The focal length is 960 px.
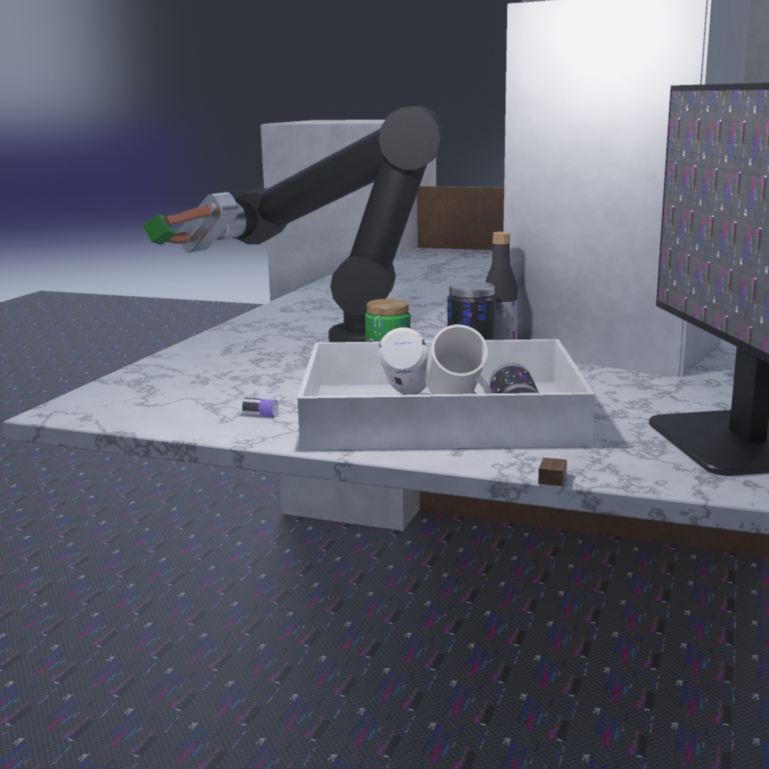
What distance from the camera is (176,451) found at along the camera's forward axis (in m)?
1.360

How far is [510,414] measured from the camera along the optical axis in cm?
129.6

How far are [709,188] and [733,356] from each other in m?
0.496

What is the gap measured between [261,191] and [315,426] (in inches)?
33.42

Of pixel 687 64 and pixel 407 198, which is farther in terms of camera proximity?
pixel 407 198

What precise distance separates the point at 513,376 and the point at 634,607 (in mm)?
1492

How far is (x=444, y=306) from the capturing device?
2.184 meters

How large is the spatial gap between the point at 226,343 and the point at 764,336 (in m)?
1.045

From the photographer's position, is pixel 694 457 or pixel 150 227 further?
pixel 150 227

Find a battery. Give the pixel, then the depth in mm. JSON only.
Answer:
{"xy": [260, 407], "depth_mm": 1443}

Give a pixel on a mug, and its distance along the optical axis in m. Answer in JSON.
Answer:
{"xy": [457, 357], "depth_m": 1.415}

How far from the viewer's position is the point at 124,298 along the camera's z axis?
22.558 feet

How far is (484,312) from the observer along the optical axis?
159.2cm

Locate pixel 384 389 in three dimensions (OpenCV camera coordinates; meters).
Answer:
(-0.001, 0.008, 1.567)

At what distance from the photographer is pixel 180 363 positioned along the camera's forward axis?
175.6 cm

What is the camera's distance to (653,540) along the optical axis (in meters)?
3.032

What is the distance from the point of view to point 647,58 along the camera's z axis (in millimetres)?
1511

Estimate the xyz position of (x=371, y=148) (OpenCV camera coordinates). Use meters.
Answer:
(-0.023, -0.429, 1.745)
